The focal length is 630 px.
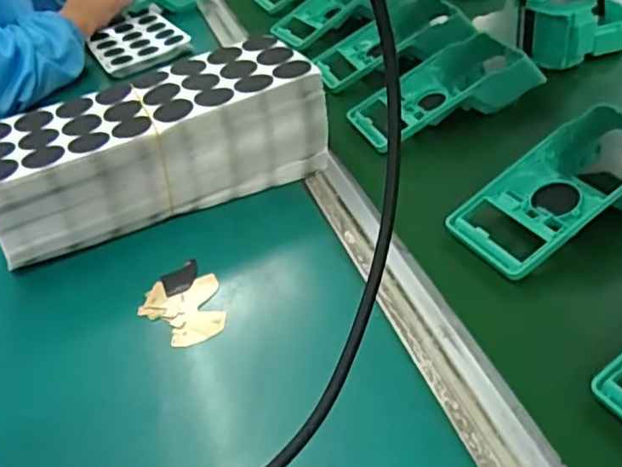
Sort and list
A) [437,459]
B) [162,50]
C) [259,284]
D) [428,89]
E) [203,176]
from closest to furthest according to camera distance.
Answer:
[437,459] < [259,284] < [203,176] < [428,89] < [162,50]

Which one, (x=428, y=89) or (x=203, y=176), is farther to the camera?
(x=428, y=89)

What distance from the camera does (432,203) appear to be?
582 millimetres

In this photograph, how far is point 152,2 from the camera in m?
0.970

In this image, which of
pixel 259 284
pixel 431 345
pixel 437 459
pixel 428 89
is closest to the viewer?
pixel 437 459

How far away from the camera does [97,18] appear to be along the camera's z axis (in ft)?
2.936

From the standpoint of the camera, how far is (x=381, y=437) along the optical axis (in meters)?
0.385

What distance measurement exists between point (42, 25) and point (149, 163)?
1.328ft

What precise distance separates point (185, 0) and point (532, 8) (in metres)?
0.546

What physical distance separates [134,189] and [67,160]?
0.060 m

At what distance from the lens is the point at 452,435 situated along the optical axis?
15.02 inches

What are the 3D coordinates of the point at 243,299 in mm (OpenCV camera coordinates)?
(-53, 52, 494)

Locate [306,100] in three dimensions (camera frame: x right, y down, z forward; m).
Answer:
(-0.004, -0.120, 0.566)

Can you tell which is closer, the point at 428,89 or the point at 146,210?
the point at 146,210

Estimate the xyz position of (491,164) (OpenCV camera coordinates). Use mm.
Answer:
(167, -64, 592)

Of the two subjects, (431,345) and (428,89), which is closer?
(431,345)

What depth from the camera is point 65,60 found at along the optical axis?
815 millimetres

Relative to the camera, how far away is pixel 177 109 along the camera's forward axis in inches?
21.27

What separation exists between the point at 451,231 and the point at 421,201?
0.262 feet

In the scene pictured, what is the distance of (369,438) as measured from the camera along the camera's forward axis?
0.384 m

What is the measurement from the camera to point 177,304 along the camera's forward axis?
1.601ft

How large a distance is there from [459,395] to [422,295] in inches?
3.62

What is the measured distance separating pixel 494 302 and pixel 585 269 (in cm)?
7.1
